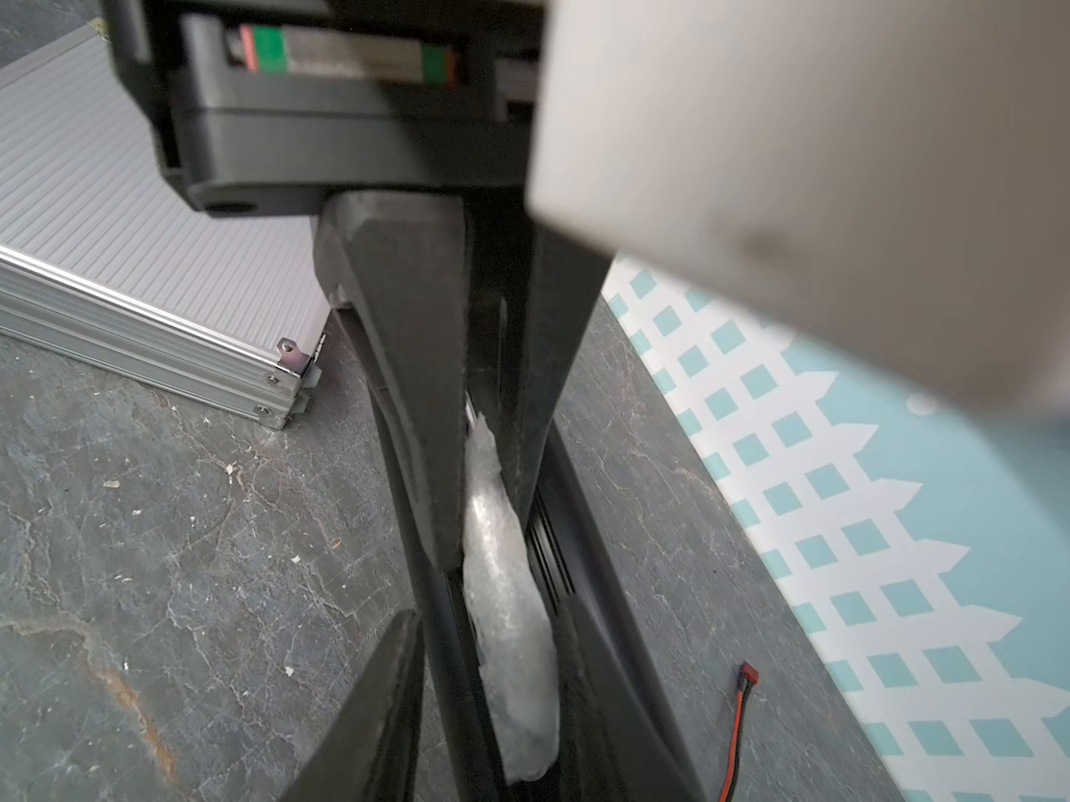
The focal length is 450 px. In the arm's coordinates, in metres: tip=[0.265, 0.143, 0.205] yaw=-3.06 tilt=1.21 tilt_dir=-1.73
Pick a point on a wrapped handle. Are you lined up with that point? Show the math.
Wrapped handle: at (509, 625)
Where the gripper would land if lowered straight down: (485, 645)
Gap right in the picture ≈ 0.002 m
Gap up in the picture ≈ 0.003 m
Picture right, in the arm's axes = (cos(yaw), sin(yaw)) = (cos(-3.06), sin(-3.06)) = (-0.997, -0.082)
Picture up, in the arm's axes = (-sin(yaw), cos(yaw)) = (0.082, -0.997)
Move = gap right × picture right + gap up × picture up = 0.002 × (-0.997, -0.082) + 0.003 × (0.082, -0.997) = (-0.002, -0.003) m
Target = tip + move = (0.265, 0.143) + (-0.002, -0.003) = (0.263, 0.140) m
Length of the move = √((-0.002)² + (-0.003)²) = 0.004 m
Lined up (within 0.02 m)? 0.004 < 0.02, so yes
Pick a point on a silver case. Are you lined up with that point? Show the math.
Silver case: at (92, 208)
Where the gripper would land if lowered straight down: (485, 645)
Gap right in the picture ≈ -0.166 m
Gap up in the picture ≈ 0.199 m
Picture right, in the arm's axes = (cos(yaw), sin(yaw)) = (cos(-3.06), sin(-3.06)) = (-0.997, -0.082)
Picture up, in the arm's axes = (-sin(yaw), cos(yaw)) = (0.082, -0.997)
Move = gap right × picture right + gap up × picture up = -0.166 × (-0.997, -0.082) + 0.199 × (0.082, -0.997) = (0.182, -0.185) m
Target = tip + move = (0.265, 0.143) + (0.182, -0.185) = (0.447, -0.042) m
Length of the move = √(0.182² + (-0.185)²) = 0.260 m
Lined up (within 0.02 m)? 0.260 ≥ 0.02, so no
